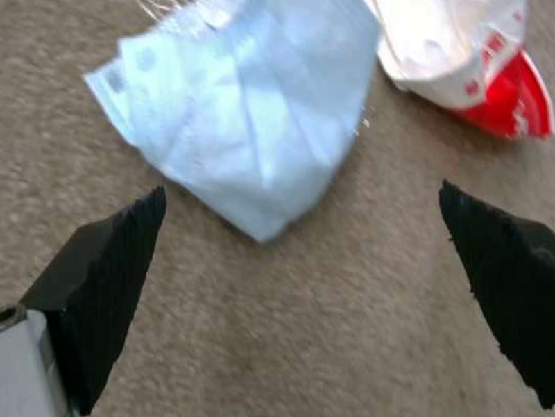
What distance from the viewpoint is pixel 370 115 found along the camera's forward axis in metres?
0.197

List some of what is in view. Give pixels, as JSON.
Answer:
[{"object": "red-and-white wrapper", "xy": [471, 40]}, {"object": "light-blue mask", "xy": [249, 124]}]

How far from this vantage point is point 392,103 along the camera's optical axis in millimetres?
202

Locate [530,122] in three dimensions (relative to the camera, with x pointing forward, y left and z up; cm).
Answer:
(19.4, -14.5, 3.7)

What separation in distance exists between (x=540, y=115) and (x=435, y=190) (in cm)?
6.7

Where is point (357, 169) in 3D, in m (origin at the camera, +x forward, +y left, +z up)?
(0.191, -0.045, 0.016)

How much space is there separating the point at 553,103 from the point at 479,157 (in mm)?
81

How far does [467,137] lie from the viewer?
0.703ft

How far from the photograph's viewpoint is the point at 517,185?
0.219 metres

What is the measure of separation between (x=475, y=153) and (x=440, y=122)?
0.094 ft

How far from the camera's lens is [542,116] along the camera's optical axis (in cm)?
19.7

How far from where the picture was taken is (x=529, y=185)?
8.73 inches

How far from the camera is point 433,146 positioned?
20.6 centimetres

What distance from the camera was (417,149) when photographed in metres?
0.203
